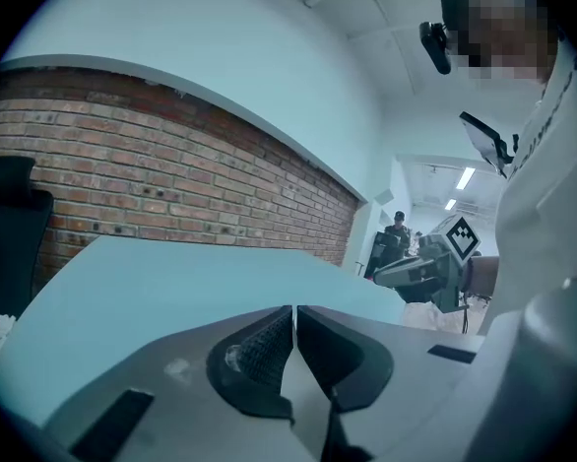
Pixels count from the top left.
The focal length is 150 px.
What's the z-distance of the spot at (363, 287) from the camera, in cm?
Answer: 66.0
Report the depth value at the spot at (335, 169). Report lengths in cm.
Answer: 107.3
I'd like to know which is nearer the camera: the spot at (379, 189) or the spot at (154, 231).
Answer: spot at (154, 231)
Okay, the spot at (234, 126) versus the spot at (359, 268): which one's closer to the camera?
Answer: spot at (234, 126)
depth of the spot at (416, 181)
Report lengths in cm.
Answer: 316.5
